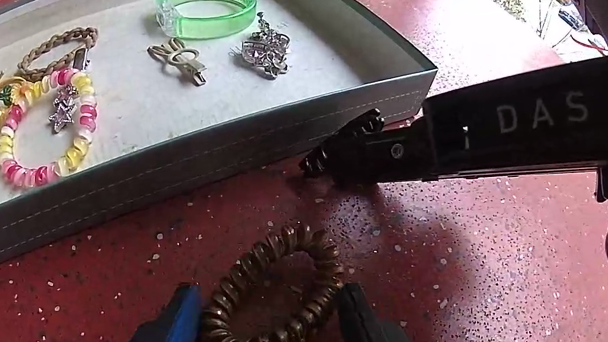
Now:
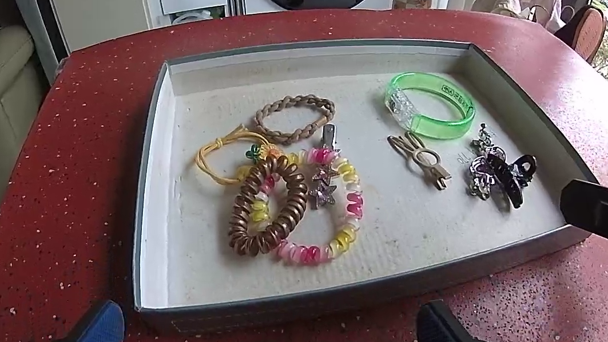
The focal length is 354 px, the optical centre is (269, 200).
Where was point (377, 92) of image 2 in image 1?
[151, 11]
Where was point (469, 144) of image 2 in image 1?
[247, 38]
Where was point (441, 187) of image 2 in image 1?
[200, 83]
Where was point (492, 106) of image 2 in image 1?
[293, 3]
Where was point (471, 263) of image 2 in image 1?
[196, 145]
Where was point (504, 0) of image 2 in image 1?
out of view
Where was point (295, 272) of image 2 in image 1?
hidden
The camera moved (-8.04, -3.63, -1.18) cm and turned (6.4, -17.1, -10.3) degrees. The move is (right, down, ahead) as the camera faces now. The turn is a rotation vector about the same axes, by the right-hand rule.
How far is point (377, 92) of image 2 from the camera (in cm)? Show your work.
In image 1: (151, 11)
Lens distortion: too large to triangulate
Depth ≈ 27.3 cm
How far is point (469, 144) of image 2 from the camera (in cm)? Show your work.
In image 1: (247, 38)
Lens distortion: too large to triangulate
Depth ≈ 23.1 cm
